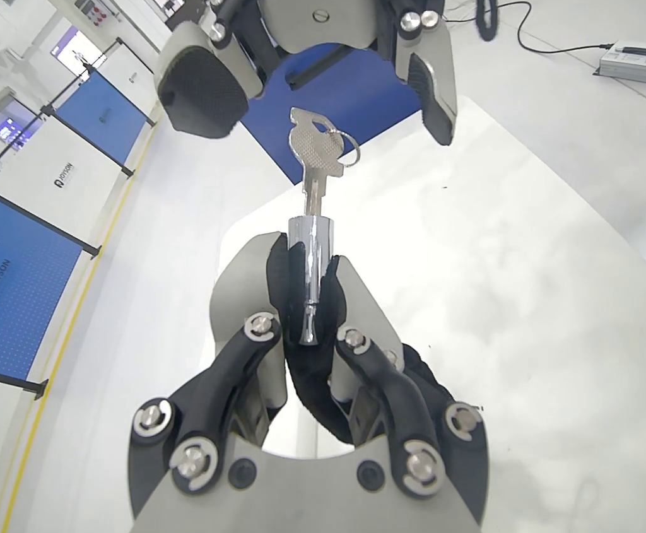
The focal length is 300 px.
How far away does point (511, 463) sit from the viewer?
0.885ft

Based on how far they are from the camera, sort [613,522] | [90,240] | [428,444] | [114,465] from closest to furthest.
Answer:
[428,444], [613,522], [114,465], [90,240]

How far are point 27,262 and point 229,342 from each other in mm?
3488

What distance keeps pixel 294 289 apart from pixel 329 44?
0.585 meters

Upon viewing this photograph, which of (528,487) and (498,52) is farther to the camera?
(498,52)

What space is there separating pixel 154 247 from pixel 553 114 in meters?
2.570

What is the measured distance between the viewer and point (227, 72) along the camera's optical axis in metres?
0.150

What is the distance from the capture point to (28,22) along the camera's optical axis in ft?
14.267

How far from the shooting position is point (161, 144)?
3856 mm

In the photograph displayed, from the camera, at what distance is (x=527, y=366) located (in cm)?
30.2

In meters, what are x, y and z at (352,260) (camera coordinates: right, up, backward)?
(0.047, 0.010, -0.485)

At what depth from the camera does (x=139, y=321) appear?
1.914 meters

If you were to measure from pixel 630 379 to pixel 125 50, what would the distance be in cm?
689.0

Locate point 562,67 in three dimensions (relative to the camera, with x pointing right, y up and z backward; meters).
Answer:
(1.007, 0.835, -1.218)

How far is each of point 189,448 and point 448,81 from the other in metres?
0.157

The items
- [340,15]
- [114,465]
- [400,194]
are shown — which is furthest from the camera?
[114,465]

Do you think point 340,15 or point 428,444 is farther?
point 340,15

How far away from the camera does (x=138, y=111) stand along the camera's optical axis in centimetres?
445.8

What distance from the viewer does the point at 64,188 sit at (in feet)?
9.769

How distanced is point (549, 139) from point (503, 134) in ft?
2.925

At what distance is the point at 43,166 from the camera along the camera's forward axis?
2845 mm

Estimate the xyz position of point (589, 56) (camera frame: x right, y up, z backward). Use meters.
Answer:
(1.097, 0.860, -1.172)

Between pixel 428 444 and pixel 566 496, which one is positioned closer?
pixel 428 444
